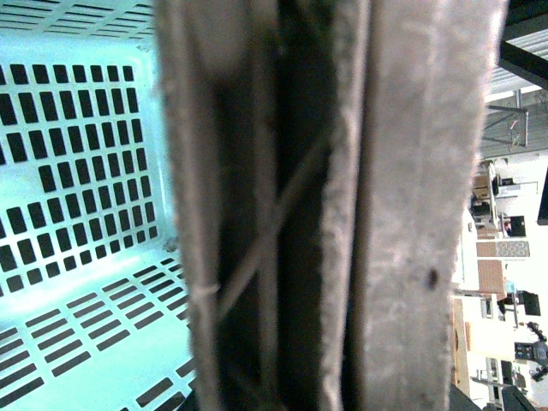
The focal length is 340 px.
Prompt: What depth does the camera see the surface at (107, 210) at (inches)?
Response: 4.0in

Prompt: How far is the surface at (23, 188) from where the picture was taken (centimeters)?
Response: 8.4cm

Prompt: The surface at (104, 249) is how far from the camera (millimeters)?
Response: 104mm

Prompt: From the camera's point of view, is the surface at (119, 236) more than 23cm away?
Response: No

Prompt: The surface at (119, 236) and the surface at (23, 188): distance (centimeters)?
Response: 3.0cm

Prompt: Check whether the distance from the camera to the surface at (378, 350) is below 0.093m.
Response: Yes

